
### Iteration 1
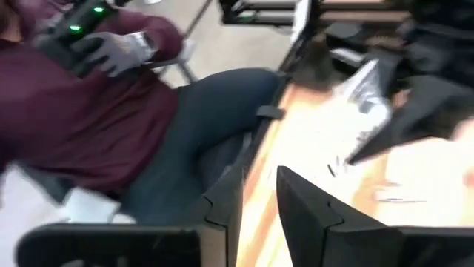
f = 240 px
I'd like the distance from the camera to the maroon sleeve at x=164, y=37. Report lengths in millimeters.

674

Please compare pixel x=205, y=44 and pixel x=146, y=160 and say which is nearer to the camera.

pixel x=146, y=160

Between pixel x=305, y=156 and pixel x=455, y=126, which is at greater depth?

pixel x=305, y=156

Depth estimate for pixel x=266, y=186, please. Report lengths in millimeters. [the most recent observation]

463


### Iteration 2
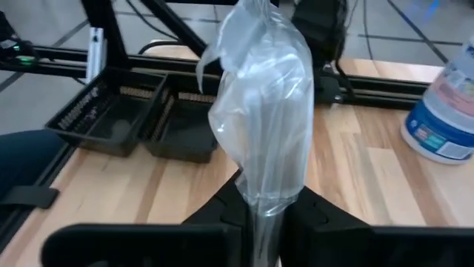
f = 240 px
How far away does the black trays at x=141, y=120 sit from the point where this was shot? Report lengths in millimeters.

341


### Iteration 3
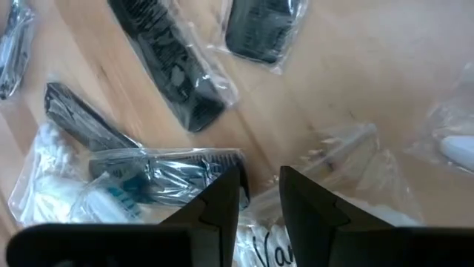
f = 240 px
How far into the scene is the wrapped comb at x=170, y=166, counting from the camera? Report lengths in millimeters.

136


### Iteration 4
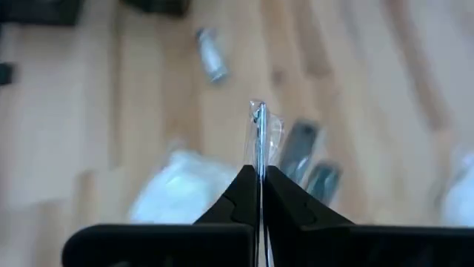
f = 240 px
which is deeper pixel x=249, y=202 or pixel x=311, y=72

pixel x=311, y=72

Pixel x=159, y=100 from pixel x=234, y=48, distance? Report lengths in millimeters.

115

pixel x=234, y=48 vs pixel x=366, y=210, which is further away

pixel x=234, y=48

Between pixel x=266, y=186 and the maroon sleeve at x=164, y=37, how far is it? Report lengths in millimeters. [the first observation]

500

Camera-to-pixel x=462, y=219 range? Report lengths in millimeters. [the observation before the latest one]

85


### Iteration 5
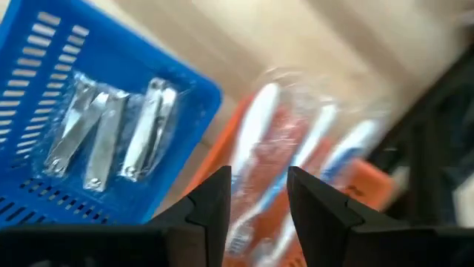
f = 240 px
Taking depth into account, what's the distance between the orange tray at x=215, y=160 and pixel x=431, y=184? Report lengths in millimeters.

131

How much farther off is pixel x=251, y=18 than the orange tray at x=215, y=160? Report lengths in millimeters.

35

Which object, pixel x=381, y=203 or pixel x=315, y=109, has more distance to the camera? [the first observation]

pixel x=315, y=109


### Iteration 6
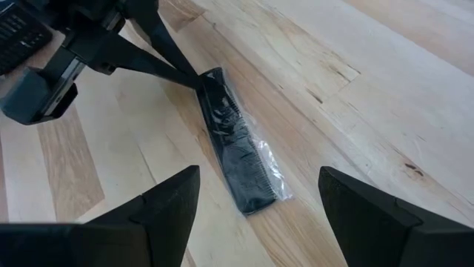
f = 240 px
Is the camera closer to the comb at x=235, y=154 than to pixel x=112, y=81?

Yes

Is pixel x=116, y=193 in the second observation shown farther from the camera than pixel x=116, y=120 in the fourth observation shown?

Yes

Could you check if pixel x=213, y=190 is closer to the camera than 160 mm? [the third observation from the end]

No

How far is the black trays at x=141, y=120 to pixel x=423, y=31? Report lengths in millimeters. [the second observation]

3559

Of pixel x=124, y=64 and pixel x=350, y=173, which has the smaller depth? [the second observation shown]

pixel x=350, y=173

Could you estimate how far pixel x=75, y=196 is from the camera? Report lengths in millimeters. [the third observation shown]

158

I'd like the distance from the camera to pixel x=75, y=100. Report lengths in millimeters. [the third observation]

173

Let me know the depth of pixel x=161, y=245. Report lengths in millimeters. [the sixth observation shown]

67

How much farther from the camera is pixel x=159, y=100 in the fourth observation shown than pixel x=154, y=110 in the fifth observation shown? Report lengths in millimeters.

105

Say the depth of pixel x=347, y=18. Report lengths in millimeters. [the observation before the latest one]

181

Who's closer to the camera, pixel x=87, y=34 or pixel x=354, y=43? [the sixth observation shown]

pixel x=87, y=34

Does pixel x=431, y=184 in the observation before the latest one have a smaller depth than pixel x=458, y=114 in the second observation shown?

Yes

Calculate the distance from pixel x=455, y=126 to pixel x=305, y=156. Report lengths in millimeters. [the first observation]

299

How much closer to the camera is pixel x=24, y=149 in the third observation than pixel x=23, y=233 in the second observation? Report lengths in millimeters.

53

